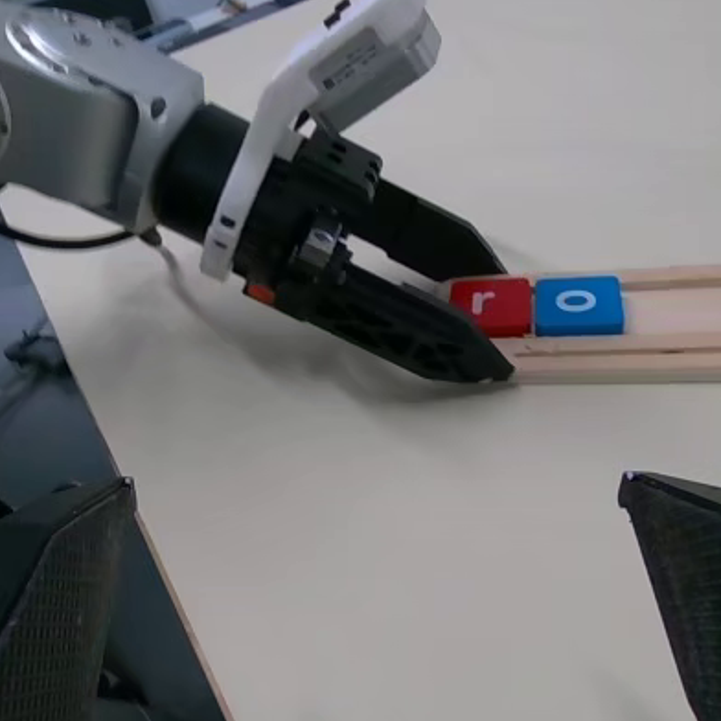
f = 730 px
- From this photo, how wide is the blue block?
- roughly 3.1 cm
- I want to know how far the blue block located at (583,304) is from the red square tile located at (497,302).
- roughly 3.3 cm
